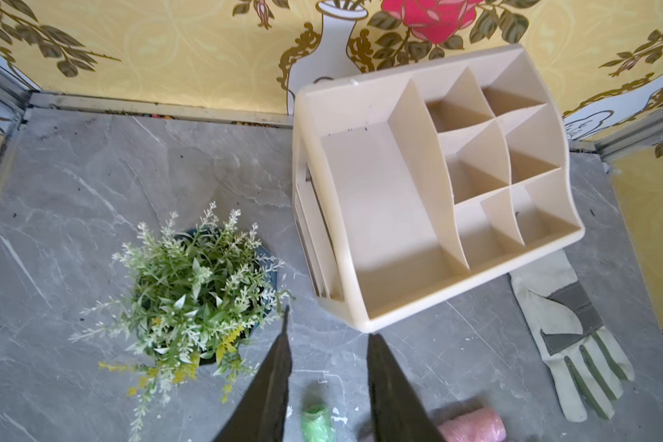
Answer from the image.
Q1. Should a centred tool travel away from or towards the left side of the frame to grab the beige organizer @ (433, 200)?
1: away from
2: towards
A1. 1

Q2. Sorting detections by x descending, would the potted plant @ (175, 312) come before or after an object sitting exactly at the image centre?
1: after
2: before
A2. 1

